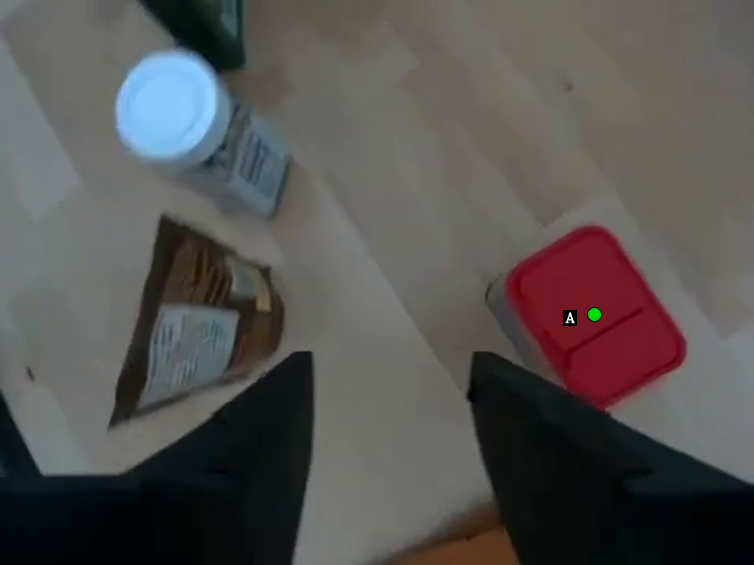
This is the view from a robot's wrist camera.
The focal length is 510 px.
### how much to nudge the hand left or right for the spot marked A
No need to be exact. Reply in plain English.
From here, 9 cm right.

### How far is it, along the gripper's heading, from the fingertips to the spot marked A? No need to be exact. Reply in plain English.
Around 9 cm forward.

